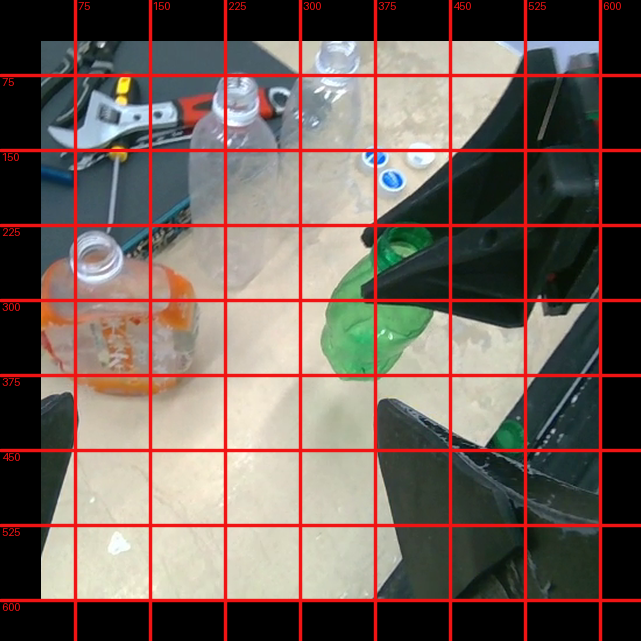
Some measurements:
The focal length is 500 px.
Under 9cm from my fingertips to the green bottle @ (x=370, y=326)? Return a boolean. False
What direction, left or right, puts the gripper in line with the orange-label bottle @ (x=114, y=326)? Left.
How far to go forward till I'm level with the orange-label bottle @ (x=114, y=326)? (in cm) ~15.2cm.
